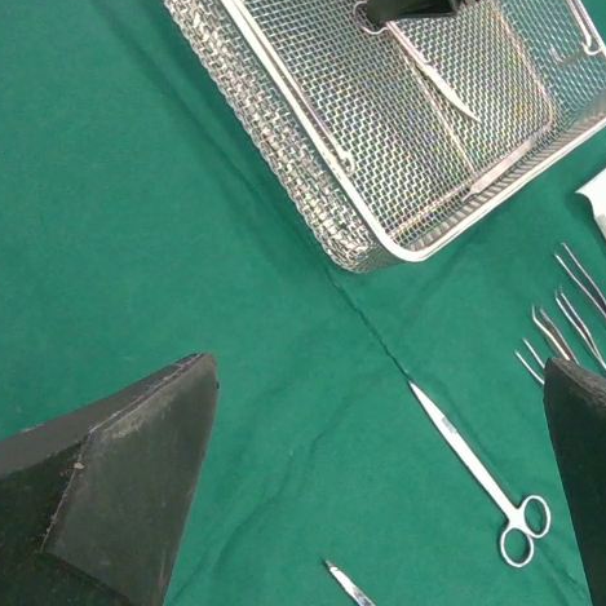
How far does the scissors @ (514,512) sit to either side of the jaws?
right 96 millimetres
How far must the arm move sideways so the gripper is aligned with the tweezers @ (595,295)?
right 198 millimetres
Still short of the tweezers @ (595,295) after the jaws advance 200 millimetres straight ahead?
yes
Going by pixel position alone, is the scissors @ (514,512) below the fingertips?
yes
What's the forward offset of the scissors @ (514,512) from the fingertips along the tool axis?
approx. 61 millimetres
